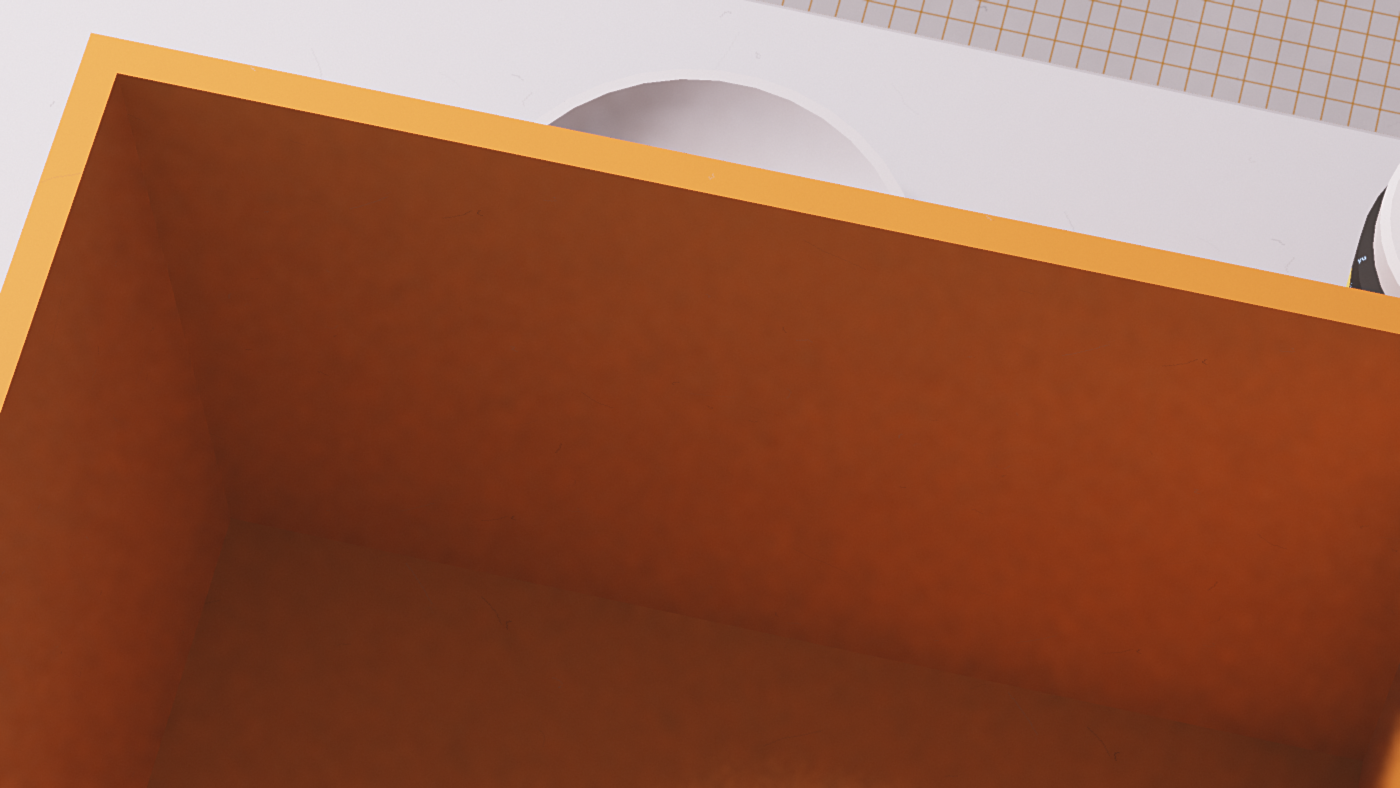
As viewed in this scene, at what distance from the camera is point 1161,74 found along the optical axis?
1.998 m

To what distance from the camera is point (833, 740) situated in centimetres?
101.6

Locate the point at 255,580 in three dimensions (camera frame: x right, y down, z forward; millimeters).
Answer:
(-110, 46, 1035)

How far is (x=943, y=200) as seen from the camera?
108.5cm

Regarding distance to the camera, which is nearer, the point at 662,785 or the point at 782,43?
the point at 662,785

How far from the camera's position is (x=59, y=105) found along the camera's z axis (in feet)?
3.606

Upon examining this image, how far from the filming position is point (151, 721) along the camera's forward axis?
1001 millimetres

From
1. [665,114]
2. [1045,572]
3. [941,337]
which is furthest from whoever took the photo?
[665,114]

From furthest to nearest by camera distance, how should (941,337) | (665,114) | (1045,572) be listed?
(665,114)
(1045,572)
(941,337)

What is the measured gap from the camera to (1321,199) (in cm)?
108.4

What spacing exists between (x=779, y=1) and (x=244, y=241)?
1.133 metres

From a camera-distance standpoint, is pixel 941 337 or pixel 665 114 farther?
pixel 665 114

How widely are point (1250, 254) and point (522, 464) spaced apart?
21.7 centimetres

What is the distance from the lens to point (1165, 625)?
96.9 centimetres

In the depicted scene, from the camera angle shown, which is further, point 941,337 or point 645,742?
point 645,742

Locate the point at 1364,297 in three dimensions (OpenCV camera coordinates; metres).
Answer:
(0.130, -0.019, 0.824)

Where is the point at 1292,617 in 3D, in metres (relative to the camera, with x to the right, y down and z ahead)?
(0.134, 0.051, 0.949)

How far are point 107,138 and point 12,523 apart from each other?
80 millimetres

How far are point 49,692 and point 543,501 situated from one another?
0.466 feet

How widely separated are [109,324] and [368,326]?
0.218 feet

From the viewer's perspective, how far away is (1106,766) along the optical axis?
1012mm

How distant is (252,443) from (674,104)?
0.486 ft

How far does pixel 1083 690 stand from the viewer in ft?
3.326
